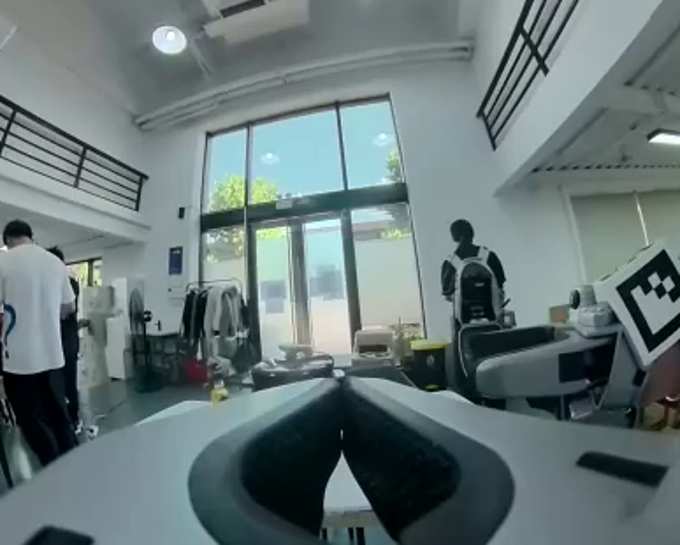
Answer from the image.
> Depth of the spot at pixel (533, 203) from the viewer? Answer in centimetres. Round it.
354
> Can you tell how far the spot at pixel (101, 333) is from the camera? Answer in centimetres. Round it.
391
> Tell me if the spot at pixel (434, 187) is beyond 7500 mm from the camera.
No.
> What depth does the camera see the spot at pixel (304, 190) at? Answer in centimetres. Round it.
439
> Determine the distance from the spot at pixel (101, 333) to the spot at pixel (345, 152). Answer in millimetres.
5571
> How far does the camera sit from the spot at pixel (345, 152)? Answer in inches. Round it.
171
